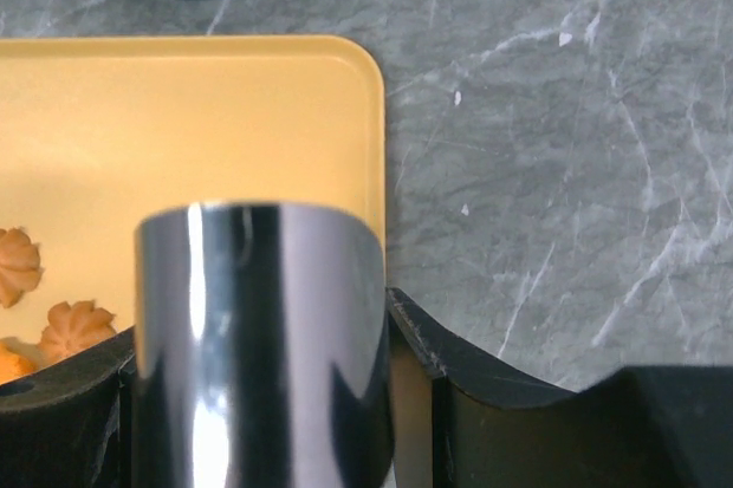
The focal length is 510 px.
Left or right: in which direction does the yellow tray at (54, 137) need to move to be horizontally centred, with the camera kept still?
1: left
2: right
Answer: 2
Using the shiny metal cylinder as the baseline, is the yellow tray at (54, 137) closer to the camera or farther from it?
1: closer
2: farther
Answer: 2
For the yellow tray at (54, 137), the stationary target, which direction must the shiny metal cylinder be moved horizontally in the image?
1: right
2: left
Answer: 2
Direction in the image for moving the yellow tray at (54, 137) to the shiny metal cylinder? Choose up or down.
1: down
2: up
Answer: 1
